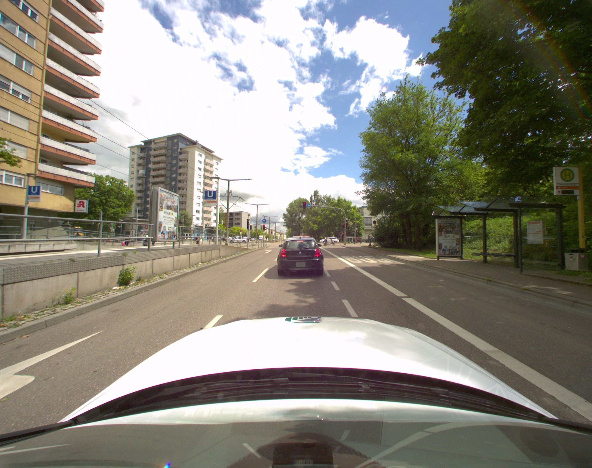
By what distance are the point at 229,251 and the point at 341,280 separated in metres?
10.1

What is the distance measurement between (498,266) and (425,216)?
29.6 ft

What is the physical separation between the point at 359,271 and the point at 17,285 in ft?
28.9

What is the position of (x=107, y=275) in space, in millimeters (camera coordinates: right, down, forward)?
(-4836, 1064, 5569)

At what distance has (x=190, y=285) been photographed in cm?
668

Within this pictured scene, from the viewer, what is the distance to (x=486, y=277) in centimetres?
664

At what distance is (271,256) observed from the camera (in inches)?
628

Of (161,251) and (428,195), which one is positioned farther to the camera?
(428,195)

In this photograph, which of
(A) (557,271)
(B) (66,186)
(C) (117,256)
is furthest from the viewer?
(B) (66,186)

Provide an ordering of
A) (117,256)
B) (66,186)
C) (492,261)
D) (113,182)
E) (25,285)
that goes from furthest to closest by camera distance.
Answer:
(113,182), (66,186), (492,261), (117,256), (25,285)

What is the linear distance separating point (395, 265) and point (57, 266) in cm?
1109

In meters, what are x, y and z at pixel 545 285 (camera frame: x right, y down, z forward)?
(6.35, 1.34, 5.72)

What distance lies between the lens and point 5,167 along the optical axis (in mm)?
20095

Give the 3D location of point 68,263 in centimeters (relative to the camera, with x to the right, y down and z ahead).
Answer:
(-487, 64, 466)

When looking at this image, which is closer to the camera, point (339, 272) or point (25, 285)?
point (25, 285)

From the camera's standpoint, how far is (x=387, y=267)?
32.1 ft

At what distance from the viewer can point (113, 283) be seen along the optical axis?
573cm

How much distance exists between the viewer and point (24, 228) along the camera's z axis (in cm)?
2246

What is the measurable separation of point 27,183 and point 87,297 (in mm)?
28423

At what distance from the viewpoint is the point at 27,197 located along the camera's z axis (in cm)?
2172

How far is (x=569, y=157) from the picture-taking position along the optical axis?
978cm

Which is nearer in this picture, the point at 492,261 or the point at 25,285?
the point at 25,285

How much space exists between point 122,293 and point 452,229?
47.2 feet
